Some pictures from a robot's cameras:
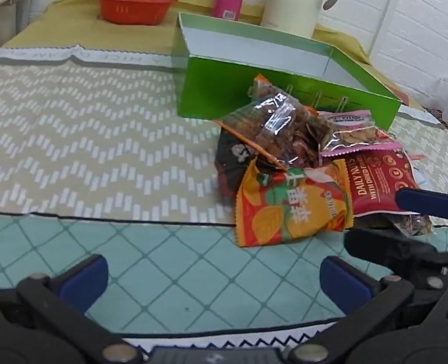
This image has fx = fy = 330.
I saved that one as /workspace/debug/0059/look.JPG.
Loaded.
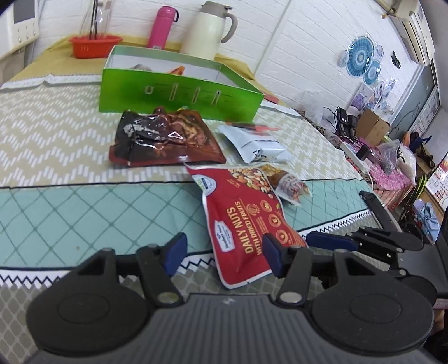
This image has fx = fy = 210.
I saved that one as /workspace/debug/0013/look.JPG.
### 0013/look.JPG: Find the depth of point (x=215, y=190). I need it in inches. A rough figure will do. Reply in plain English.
Around 8 inches.

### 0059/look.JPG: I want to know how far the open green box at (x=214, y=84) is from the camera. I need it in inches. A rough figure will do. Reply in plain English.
Roughly 12 inches from the viewpoint.

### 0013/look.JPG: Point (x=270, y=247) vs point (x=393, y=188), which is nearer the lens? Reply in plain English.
Point (x=270, y=247) is in front.

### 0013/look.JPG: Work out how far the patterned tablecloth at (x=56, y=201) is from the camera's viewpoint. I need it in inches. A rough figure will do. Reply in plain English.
About 5 inches from the camera.

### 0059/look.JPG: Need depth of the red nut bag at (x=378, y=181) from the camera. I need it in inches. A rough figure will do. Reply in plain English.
It's 11 inches away.

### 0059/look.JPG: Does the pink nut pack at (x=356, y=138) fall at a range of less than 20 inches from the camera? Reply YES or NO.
YES

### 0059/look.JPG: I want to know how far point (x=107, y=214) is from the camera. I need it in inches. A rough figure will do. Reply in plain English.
Approximately 9 inches.

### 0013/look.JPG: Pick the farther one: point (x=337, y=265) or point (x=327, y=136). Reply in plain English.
Point (x=327, y=136) is the farther one.

